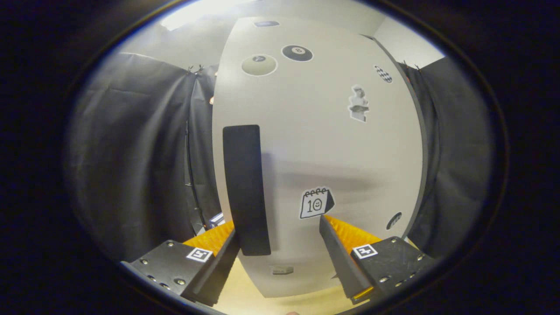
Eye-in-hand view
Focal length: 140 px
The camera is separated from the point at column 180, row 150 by 683 mm.
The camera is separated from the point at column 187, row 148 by 705 mm.
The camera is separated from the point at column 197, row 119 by 689 mm.
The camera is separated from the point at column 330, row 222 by 127 mm.
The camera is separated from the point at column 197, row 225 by 716 mm.
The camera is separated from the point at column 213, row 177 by 708 mm.
